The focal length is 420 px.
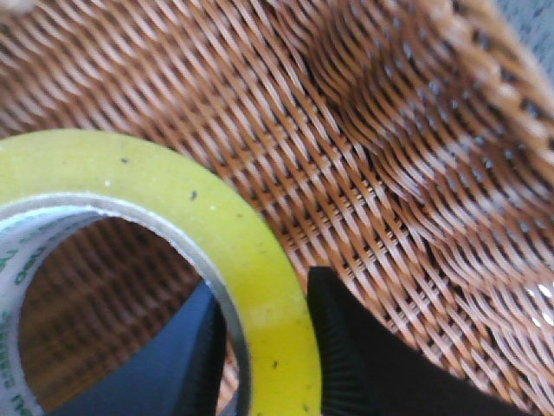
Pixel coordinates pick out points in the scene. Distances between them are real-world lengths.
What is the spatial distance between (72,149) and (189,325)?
46mm

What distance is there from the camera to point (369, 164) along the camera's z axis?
16.9 centimetres

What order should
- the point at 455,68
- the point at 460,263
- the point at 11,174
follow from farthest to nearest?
the point at 460,263 > the point at 455,68 > the point at 11,174

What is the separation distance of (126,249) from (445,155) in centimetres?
12.3

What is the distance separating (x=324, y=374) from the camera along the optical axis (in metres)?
0.092

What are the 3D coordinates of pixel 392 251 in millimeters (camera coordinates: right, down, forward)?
(46, 25, 170)

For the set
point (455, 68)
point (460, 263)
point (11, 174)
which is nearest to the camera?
point (11, 174)

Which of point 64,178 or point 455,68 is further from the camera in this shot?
point 455,68

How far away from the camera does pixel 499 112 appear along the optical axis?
0.111 metres

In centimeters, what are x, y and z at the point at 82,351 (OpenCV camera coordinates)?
(-7.7, 6.4, 17.0)

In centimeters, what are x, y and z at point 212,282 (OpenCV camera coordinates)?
(-1.5, 2.1, 9.5)

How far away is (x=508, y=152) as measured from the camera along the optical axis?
11.5 cm

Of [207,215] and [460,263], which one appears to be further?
[460,263]

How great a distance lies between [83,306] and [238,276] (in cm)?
10.5

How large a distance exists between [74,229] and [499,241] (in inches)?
5.29

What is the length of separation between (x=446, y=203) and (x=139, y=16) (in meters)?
0.136

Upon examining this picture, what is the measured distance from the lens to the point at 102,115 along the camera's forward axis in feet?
0.558

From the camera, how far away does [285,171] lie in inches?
6.75

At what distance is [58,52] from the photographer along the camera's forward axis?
16.9cm

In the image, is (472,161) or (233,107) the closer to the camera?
(472,161)

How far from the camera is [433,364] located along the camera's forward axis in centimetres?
7.0

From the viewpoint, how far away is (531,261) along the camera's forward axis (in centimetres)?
12.7

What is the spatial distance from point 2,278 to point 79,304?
0.047 m
